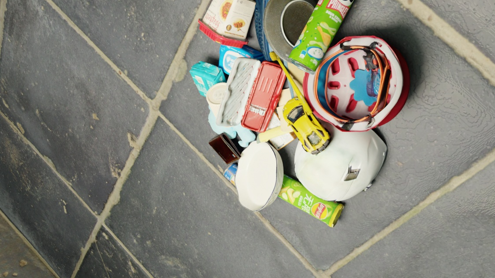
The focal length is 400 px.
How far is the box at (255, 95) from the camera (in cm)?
107.1
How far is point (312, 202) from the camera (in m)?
1.131
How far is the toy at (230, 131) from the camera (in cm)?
122.4
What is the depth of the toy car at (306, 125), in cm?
96.1
